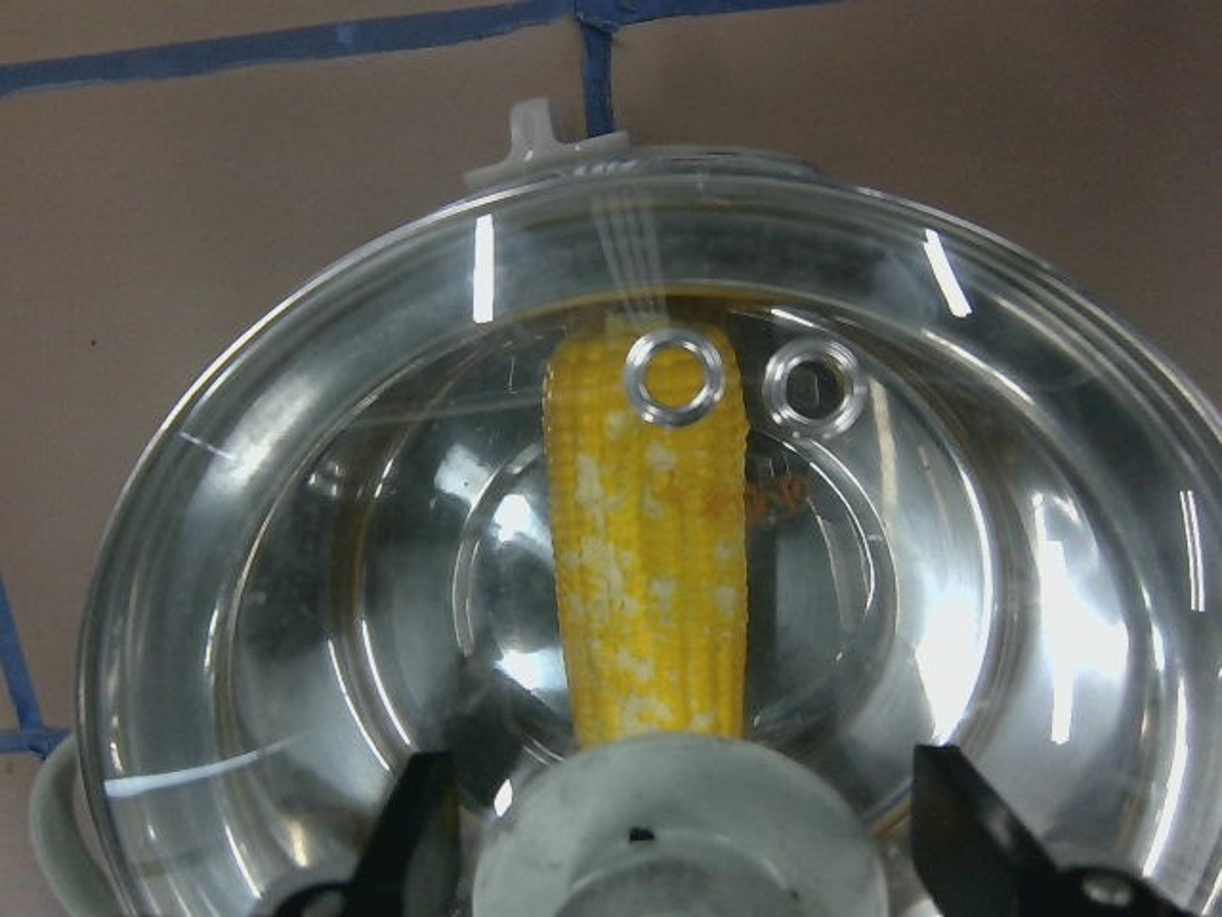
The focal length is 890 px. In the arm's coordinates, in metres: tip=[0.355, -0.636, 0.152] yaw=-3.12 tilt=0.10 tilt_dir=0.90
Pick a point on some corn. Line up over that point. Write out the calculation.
Corn: at (646, 495)
Where the gripper would land: (680, 778)
Offset right in the picture ≈ -0.007 m
Offset up in the picture ≈ 0.040 m
Picture right, in the arm's axes = (cos(yaw), sin(yaw)) = (cos(-3.12), sin(-3.12)) = (-1.000, -0.022)
Picture up, in the arm's axes = (-sin(yaw), cos(yaw)) = (0.022, -1.000)
Move = offset right × picture right + offset up × picture up = -0.007 × (-1.000, -0.022) + 0.040 × (0.022, -1.000) = (0.008, -0.040) m
Target = tip + move = (0.355, -0.636) + (0.008, -0.040) = (0.363, -0.676) m
Distance to move = √(0.008² + (-0.040)²) = 0.041 m
Lined up before the move (within 0.02 m)? 0.041 ≥ 0.02, so no
